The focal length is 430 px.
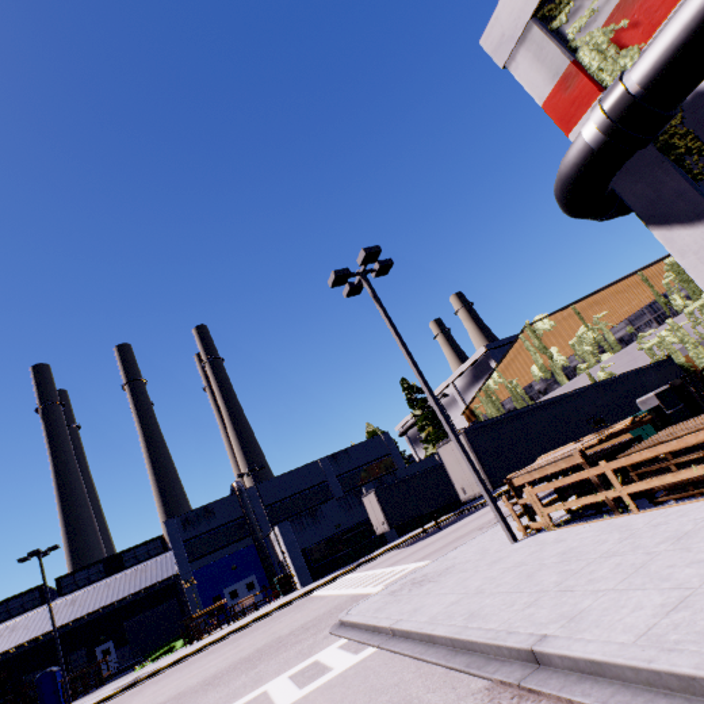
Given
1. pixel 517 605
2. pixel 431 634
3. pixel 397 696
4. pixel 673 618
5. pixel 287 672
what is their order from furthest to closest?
pixel 287 672 → pixel 431 634 → pixel 517 605 → pixel 397 696 → pixel 673 618

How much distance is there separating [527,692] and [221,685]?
1191 cm

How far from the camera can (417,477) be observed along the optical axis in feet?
100

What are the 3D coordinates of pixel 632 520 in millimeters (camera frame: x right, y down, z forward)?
(5675, 3472, 8965)

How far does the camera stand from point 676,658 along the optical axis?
3.89 metres

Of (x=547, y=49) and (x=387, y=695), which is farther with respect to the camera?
(x=547, y=49)

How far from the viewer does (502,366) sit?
37159mm

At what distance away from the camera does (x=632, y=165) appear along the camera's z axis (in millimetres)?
8987

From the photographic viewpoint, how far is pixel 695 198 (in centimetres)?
826

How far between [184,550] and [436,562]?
30490mm

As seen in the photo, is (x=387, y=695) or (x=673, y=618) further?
(x=387, y=695)

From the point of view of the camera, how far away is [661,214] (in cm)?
876

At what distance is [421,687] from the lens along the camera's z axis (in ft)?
20.8

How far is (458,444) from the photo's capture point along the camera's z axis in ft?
43.0

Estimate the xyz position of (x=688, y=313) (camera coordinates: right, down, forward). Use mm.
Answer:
(17898, -1912, 24555)

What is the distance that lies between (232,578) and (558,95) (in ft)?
133

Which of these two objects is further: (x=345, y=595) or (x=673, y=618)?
(x=345, y=595)

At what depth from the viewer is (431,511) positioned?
29530mm

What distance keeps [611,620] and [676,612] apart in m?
0.73

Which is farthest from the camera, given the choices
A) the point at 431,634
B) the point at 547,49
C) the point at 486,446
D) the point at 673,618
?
the point at 486,446

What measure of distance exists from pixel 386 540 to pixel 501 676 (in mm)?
31881

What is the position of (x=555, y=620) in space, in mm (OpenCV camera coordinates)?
(2765, 3697, 5868)

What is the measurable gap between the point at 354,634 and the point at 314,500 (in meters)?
33.0
